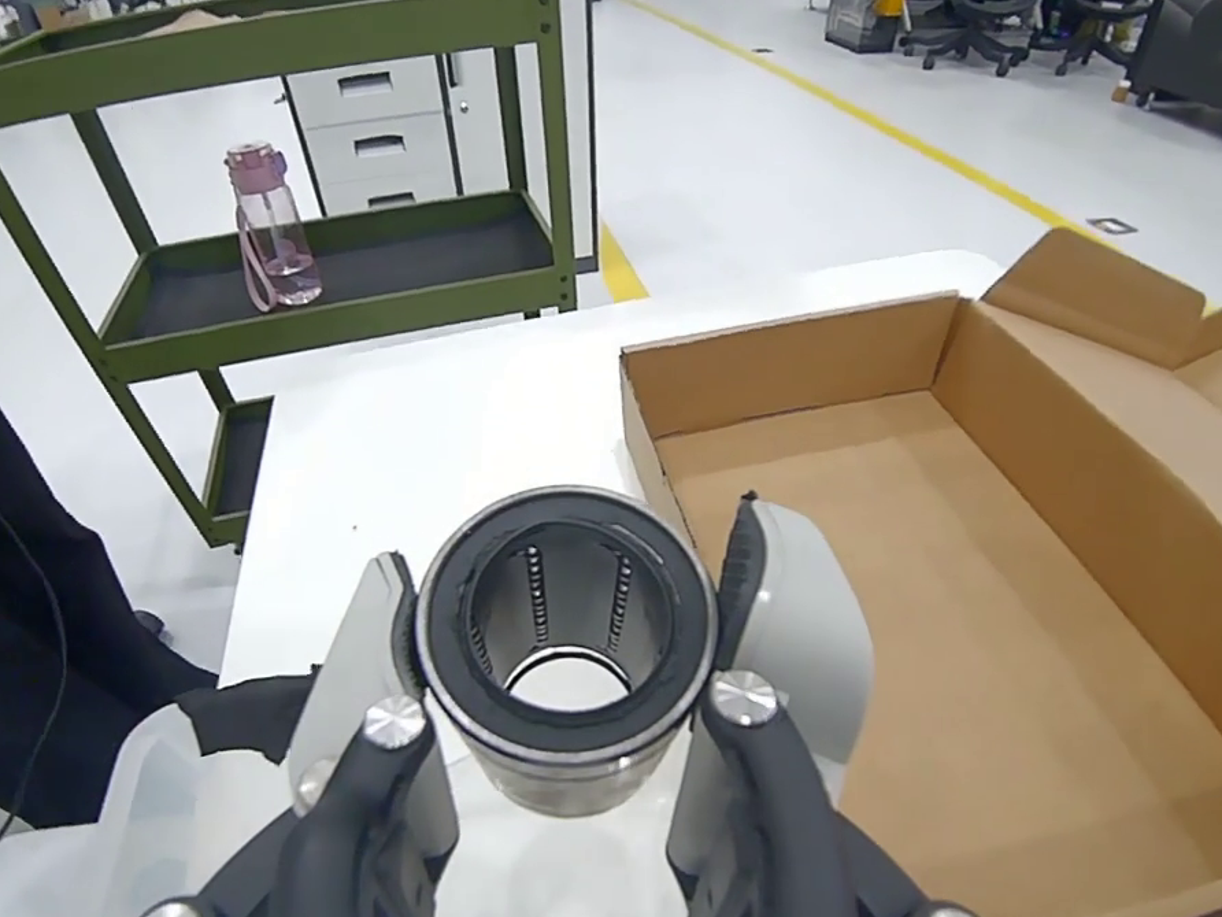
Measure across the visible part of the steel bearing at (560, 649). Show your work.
Physical size ≈ 4.6 cm
Endpoints: (454, 721), (694, 561)
Size in pixels = √((694 − 454)² + (721 − 561)²) = 288 px
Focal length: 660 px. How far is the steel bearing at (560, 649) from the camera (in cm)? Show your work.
Depth = focal length × physical size ÷ size in pixels = 660 × 4.6 ÷ 288 = 10.5 cm
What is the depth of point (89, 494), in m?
1.35
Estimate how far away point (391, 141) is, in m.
1.62
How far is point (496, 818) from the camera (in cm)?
26.7
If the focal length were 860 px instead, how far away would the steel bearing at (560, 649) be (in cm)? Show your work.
Depth = focal length × physical size ÷ size in pixels = 860 × 4.6 ÷ 288 = 13.7 cm
